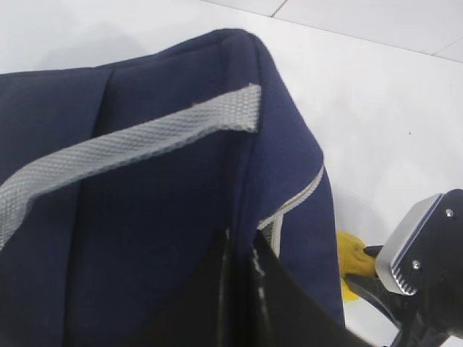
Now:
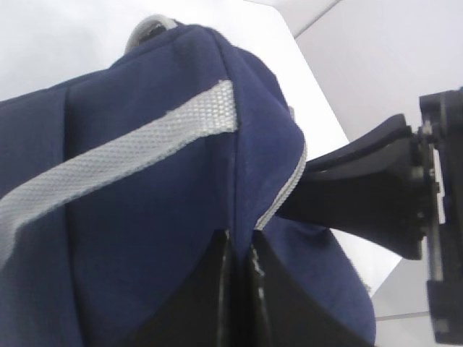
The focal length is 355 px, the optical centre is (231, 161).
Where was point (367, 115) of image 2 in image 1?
out of view
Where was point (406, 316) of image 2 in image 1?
out of view
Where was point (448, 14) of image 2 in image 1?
out of view
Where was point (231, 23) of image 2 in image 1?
[441, 85]
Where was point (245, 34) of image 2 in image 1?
[453, 96]
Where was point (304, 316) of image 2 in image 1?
on the gripper
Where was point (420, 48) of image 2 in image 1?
out of view
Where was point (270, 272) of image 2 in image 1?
on the gripper
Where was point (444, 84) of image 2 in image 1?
out of view
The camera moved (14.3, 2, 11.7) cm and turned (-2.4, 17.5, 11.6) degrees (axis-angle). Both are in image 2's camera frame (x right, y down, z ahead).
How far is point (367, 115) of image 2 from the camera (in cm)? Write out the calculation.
Same point in image 1: out of view, so can't triangulate
Estimated depth ≈ 86.2 cm
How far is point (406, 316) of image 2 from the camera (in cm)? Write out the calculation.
Same point in image 1: out of view, so can't triangulate
Estimated depth ≈ 88.1 cm
